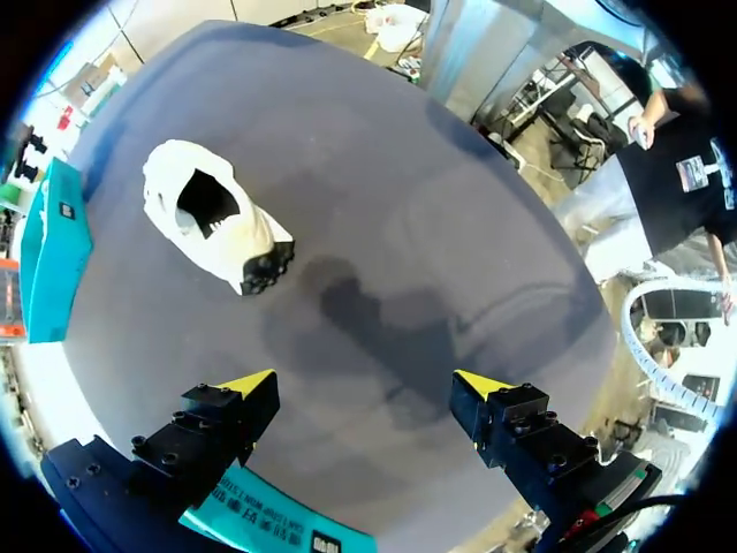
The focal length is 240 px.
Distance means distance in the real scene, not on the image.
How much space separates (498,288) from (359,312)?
194 millimetres

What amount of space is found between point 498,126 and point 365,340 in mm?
1100

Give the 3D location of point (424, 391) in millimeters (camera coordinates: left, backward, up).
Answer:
(-74, -284, -139)

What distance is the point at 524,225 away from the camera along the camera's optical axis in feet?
1.049

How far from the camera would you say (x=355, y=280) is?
0.288 metres

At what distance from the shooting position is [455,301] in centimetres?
29.8

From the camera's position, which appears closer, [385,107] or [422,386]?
[422,386]

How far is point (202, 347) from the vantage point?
0.858 feet

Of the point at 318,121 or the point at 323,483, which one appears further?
the point at 318,121

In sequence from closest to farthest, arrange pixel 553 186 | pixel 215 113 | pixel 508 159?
pixel 215 113, pixel 508 159, pixel 553 186

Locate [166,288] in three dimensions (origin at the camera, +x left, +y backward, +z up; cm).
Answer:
(28.5, -26.2, -0.9)

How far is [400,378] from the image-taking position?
0.283 metres

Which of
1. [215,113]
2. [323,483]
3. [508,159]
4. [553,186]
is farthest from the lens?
[553,186]

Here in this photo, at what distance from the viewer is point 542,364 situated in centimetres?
30.5

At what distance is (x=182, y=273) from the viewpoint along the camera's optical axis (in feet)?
0.874

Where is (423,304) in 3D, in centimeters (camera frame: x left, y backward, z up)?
(-7.0, -29.3, -2.8)

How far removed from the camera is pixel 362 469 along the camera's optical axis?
26.6 centimetres

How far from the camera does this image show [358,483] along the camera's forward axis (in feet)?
0.863

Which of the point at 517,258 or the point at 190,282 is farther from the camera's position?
the point at 517,258

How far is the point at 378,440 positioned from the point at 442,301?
203mm

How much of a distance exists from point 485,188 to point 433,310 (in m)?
0.203

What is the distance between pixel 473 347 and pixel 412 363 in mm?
88

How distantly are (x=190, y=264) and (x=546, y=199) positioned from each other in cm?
181.6
